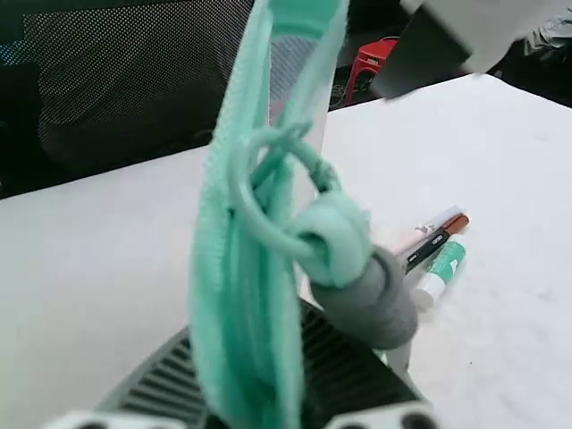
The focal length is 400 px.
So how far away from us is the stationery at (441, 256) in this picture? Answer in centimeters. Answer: 33.5 cm
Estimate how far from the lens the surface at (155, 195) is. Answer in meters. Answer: 0.440 m
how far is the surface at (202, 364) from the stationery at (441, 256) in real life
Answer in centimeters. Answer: 26.5 cm
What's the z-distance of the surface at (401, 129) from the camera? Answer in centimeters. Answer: 55.2 cm
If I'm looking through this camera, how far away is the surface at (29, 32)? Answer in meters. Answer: 0.467 m
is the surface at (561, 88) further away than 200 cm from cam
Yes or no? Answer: No
